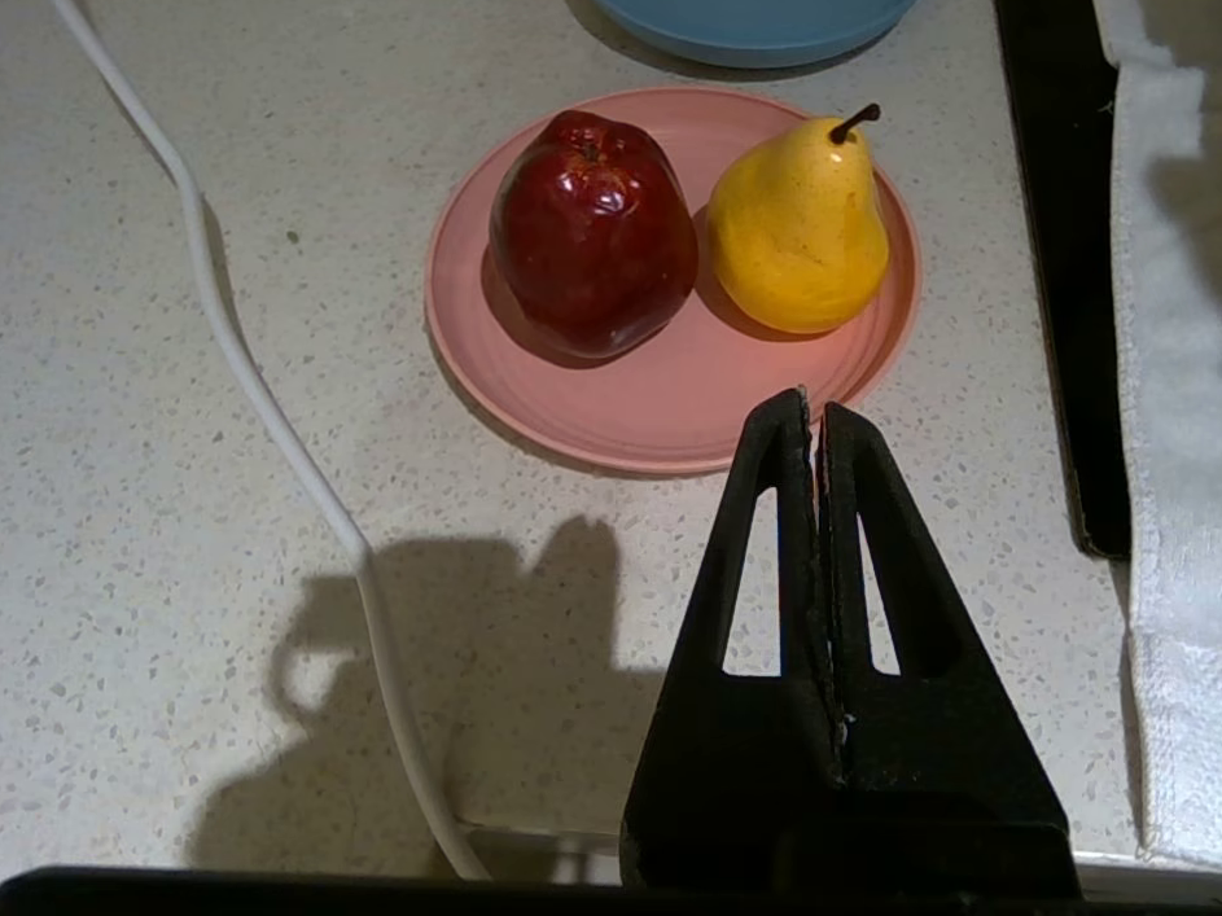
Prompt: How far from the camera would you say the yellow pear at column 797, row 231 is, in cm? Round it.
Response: Close to 29 cm.

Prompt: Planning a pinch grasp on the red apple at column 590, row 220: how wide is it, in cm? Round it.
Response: 7 cm, roughly.

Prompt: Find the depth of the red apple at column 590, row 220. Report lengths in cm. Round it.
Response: Somewhere near 27 cm.

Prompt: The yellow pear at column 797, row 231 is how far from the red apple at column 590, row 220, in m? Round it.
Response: Around 0.07 m.

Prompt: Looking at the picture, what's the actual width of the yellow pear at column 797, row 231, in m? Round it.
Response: About 0.06 m, judging by the image.

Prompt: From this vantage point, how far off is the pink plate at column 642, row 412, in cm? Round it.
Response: Roughly 33 cm.

